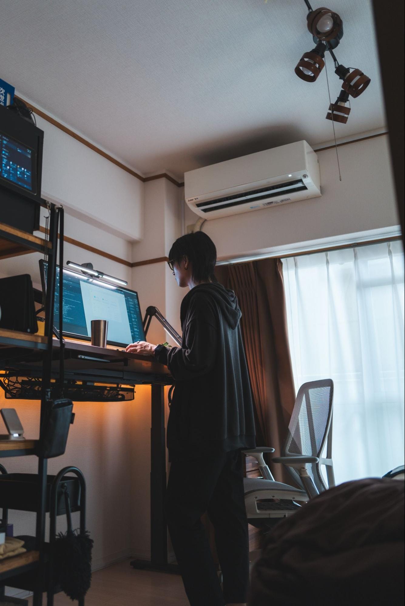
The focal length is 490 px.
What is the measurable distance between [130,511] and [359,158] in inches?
113

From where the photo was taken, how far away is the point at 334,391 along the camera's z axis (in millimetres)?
3217

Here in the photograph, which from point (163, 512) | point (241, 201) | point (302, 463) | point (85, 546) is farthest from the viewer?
point (241, 201)

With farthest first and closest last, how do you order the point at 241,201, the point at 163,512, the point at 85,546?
the point at 241,201 → the point at 163,512 → the point at 85,546

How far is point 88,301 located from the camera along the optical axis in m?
2.93

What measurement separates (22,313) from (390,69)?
1.56 metres

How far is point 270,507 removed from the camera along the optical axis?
7.93 feet

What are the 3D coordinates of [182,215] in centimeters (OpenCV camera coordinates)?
(-16, -71, 391)

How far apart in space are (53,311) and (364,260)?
7.53 ft

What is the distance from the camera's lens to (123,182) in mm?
3604

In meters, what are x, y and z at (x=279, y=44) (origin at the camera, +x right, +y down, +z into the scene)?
(0.40, -1.35, 2.54)

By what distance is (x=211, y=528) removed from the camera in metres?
3.14

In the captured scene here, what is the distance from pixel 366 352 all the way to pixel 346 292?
17.0 inches

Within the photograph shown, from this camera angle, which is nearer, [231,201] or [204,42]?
[204,42]

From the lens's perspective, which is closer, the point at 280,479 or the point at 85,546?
the point at 85,546

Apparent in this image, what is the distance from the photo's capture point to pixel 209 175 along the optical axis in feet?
11.3

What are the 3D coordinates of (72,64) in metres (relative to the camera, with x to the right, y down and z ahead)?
(-0.70, -1.28, 2.61)

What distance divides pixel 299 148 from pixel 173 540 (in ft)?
8.07

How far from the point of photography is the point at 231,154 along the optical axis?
11.9 feet

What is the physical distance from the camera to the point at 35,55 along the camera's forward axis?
2539 mm

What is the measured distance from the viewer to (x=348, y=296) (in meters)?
3.31

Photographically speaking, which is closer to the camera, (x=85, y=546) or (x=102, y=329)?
(x=85, y=546)

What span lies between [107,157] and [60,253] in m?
1.86
